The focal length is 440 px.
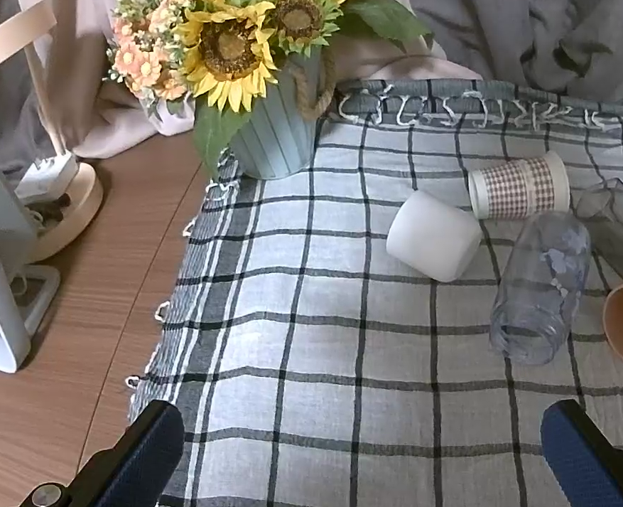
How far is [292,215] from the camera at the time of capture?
47.4 centimetres

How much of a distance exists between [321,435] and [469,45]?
0.57 metres

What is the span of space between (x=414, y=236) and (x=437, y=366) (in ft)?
0.36

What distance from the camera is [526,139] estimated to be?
20.50 inches

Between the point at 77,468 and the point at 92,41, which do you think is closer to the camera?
the point at 77,468

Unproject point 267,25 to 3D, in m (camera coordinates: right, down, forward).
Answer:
(-0.039, -0.182, 0.316)

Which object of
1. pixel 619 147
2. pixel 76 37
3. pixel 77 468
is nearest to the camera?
pixel 77 468

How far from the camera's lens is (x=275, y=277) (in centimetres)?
41.5

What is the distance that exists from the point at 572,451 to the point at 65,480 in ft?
1.27

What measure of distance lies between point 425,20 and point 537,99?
0.643 feet

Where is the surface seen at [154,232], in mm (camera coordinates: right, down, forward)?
(-189, -27, 501)

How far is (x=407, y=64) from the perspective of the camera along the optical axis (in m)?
0.57

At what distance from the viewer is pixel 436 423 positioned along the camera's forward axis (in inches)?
11.73

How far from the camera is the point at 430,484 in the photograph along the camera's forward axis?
267 millimetres

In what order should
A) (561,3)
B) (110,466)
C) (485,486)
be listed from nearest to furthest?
1. (110,466)
2. (485,486)
3. (561,3)

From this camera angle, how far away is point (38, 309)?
16.85 inches

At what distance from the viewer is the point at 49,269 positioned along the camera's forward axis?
474 mm

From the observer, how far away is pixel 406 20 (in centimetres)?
44.8

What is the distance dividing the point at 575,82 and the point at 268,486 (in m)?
0.61

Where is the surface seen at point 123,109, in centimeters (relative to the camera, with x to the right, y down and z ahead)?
(-31.7, -24.0, 65.8)

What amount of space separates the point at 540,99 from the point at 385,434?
49.4cm

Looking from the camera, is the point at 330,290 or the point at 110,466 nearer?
the point at 110,466

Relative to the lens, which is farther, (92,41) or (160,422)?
(92,41)
